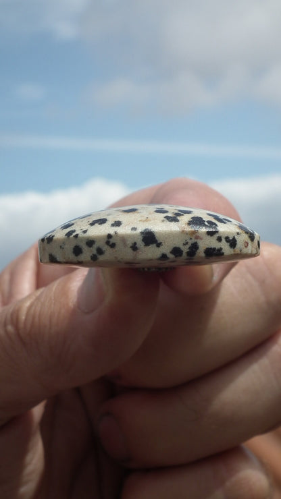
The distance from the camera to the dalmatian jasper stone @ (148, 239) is 12.1 cm.
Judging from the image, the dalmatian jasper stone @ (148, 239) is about 3.9 cm long.
